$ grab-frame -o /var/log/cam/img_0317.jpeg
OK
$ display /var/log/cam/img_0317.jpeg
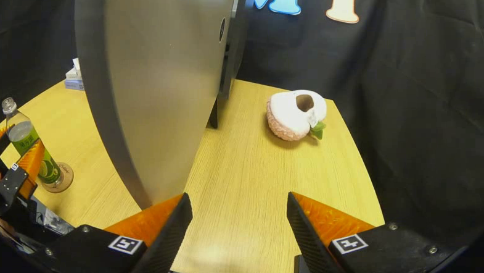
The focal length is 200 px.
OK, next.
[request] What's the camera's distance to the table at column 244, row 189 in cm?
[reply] 37.1 centimeters.
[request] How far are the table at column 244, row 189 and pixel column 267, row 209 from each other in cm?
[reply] 6.3 centimeters.
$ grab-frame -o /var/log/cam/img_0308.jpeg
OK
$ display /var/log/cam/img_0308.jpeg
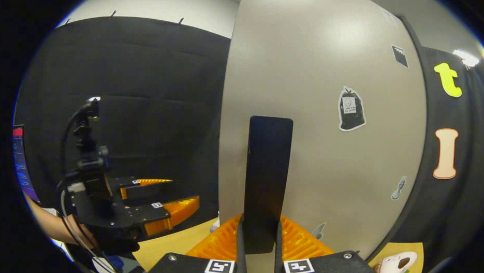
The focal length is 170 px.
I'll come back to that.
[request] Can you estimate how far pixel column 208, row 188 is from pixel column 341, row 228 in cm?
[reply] 70.4 centimeters.
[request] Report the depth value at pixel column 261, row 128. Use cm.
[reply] 11.9 centimeters.
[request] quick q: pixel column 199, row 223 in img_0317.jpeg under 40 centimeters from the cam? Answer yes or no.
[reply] Yes.
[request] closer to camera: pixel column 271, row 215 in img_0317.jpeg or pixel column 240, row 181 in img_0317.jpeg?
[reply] Pixel column 271, row 215 in img_0317.jpeg.
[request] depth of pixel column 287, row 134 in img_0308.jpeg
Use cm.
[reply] 11.8 centimeters.
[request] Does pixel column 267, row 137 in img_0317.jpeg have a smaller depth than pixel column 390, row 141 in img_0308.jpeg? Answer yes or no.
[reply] No.
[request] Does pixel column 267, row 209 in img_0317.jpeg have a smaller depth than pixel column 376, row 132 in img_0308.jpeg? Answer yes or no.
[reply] No.
